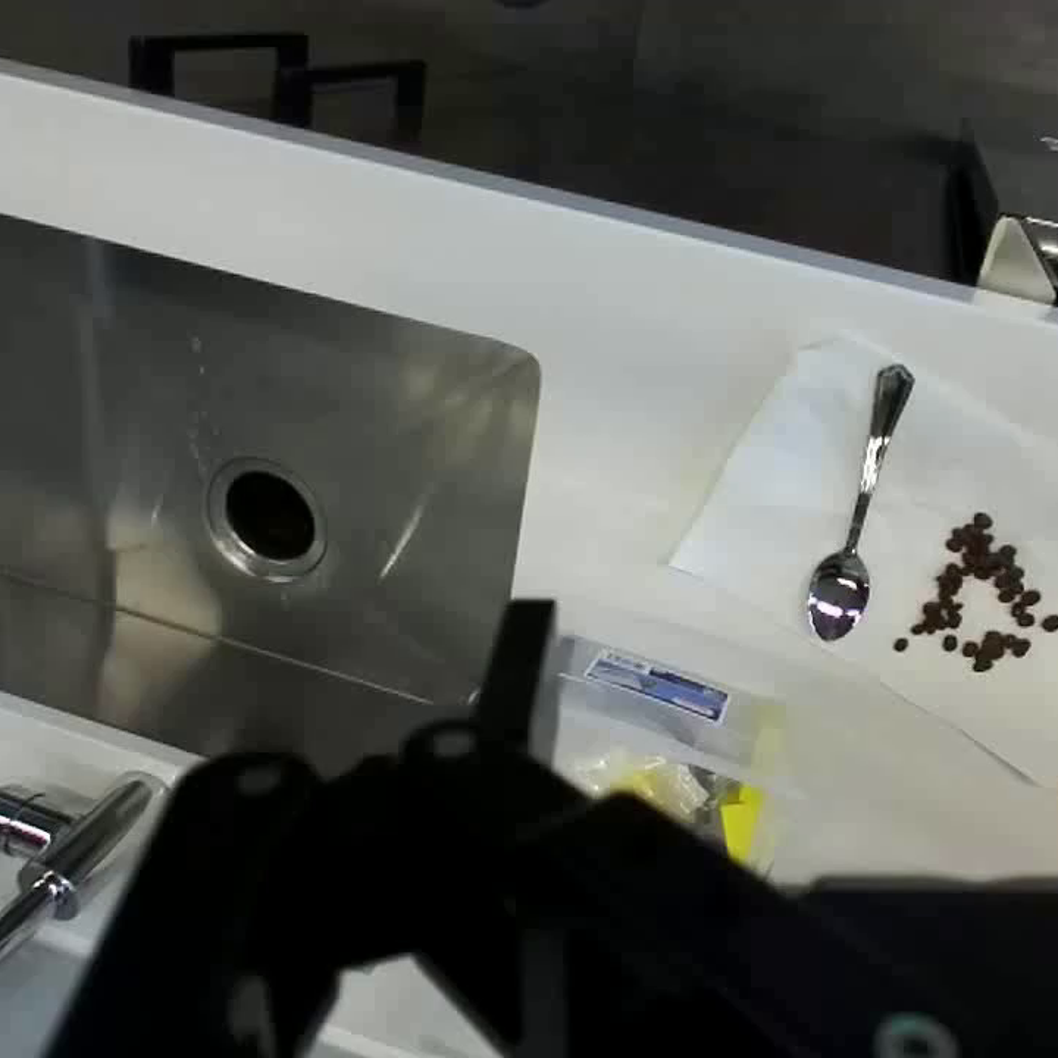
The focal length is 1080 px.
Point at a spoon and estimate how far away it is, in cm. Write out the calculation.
Pixel: (839, 582)
Opposite edges: (827, 639), (895, 365)
Size in pixels = √((895 - 827)² + (639 - 365)²) = 282 px
Physical size ≈ 17.1 cm
Distance = focal length × physical size / size in pixels = 1080 × 17.1 / 282 = 65.5 cm
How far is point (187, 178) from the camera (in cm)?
64.2
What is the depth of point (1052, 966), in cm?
8.6
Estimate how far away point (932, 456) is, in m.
0.597
